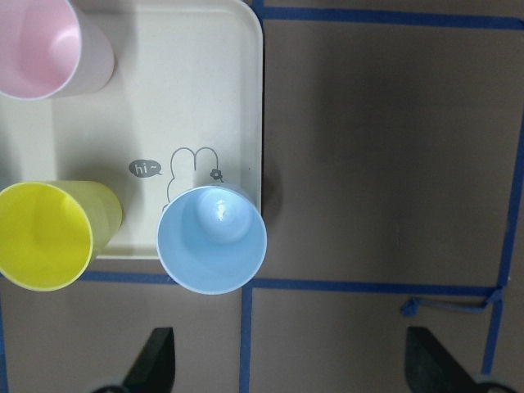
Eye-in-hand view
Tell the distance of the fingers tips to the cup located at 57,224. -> about 24.2 cm
